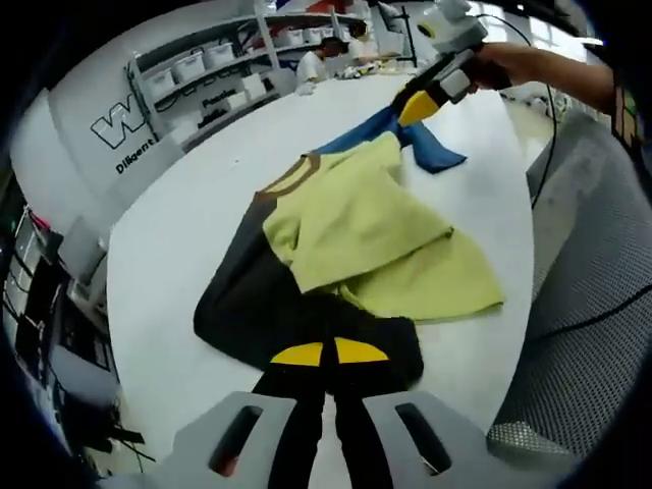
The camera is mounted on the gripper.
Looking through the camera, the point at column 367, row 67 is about 41 in away.
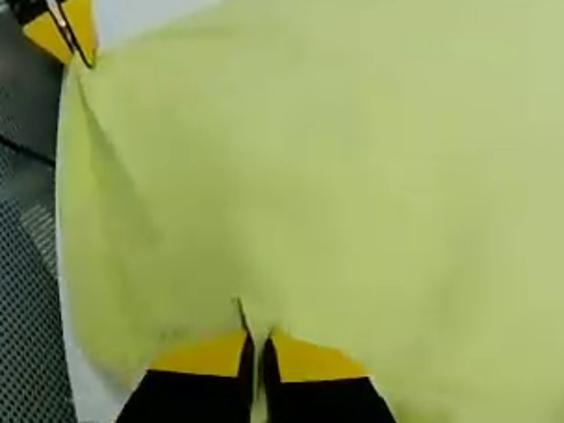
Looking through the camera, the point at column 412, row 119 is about 7 in away.
